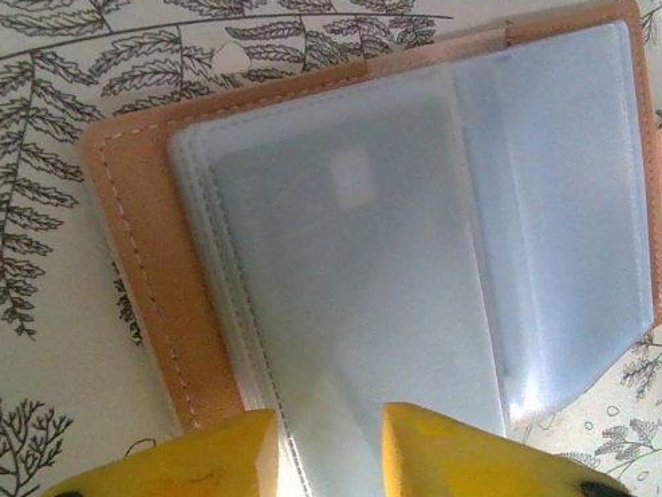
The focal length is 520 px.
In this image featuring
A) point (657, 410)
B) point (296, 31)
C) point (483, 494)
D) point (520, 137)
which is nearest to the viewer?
point (483, 494)

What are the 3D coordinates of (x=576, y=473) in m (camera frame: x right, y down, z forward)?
(0.031, 0.029, 0.067)

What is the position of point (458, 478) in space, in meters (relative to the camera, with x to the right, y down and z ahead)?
(0.017, 0.031, 0.072)

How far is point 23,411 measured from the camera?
0.086 meters

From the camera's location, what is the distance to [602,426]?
0.573 feet

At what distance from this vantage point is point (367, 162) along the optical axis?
100mm

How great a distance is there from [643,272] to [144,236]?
0.492 ft

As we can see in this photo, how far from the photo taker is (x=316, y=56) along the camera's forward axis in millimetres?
106

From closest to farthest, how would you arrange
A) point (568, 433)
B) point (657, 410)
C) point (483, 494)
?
point (483, 494), point (568, 433), point (657, 410)

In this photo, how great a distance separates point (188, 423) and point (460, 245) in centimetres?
6.7

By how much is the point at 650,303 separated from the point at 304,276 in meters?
0.128

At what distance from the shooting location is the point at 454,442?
0.076 metres

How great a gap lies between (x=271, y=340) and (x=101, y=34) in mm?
60

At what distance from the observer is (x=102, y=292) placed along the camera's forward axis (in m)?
0.090

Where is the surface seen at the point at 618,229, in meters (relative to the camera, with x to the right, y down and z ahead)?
(0.083, -0.005, 0.152)

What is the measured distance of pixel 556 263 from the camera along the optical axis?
0.451ft

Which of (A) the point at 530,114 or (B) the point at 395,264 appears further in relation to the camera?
(A) the point at 530,114

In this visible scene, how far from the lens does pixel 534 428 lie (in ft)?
0.514

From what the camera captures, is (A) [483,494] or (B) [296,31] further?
(B) [296,31]

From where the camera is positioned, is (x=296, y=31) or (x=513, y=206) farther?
(x=513, y=206)

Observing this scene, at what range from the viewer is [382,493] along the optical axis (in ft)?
0.362

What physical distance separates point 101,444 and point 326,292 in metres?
0.049

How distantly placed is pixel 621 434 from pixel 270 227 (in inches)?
6.23
